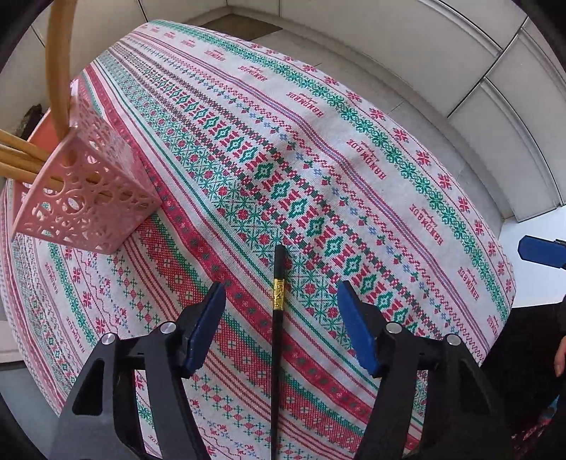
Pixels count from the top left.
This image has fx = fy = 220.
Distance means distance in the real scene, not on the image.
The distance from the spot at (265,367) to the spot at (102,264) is 15.9 cm.
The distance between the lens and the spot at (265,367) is 12.8 cm.
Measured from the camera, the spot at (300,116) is 16.2 cm away.
